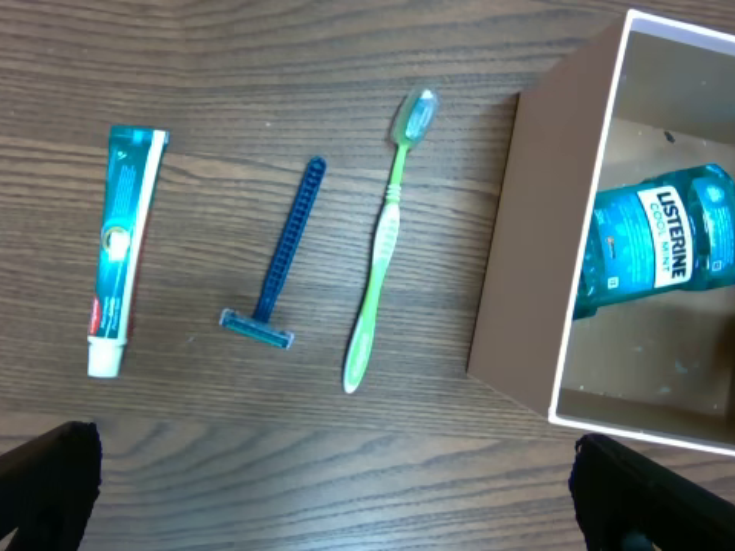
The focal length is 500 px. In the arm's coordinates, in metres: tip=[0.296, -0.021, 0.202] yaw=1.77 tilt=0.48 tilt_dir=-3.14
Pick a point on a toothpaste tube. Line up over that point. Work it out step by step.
Toothpaste tube: pixel (137, 144)
Where the gripper would land: (296, 335)
Error right in the image ≈ -0.094 m
Error up in the image ≈ 0.112 m
Image right, in the arm's axes = (cos(yaw), sin(yaw)) = (cos(1.77), sin(1.77)) = (-0.198, 0.980)
Image up, in the arm's axes = (-sin(yaw), cos(yaw)) = (-0.980, -0.198)
Move = error right · image right + error up · image up = -0.094 · (-0.198, 0.980) + 0.112 · (-0.980, -0.198) = (-0.091, -0.114) m
New position = tip + move = (0.296, -0.021) + (-0.091, -0.114) = (0.205, -0.135) m
Distance to move = √((-0.091)² + (-0.114)²) = 0.146 m
Lined up to begin with (within 0.02 m)? 0.146 ≥ 0.02, so no
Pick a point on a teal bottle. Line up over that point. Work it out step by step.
Teal bottle: pixel (677, 227)
Where the gripper would land: (296, 335)
Error right in the image ≈ 0.216 m
Error up in the image ≈ 0.066 m
Image right, in the arm's axes = (cos(yaw), sin(yaw)) = (cos(1.77), sin(1.77)) = (-0.198, 0.980)
Image up, in the arm's axes = (-sin(yaw), cos(yaw)) = (-0.980, -0.198)
Move = error right · image right + error up · image up = 0.216 · (-0.198, 0.980) + 0.066 · (-0.980, -0.198) = (-0.107, 0.199) m
New position = tip + move = (0.296, -0.021) + (-0.107, 0.199) = (0.189, 0.178) m
Distance to move = √((-0.107)² + 0.199²) = 0.226 m
Lined up to begin with (within 0.02 m)? 0.226 ≥ 0.02, so no
